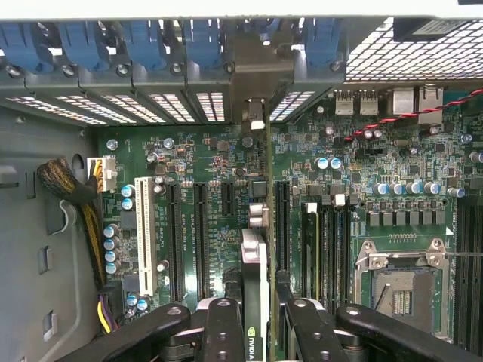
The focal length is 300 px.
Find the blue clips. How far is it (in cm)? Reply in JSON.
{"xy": [144, 41], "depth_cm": 9.8}
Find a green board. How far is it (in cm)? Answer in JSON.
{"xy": [212, 161], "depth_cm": 22.3}
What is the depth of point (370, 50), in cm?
13.8
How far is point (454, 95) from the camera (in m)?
0.214
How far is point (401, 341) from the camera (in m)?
0.080
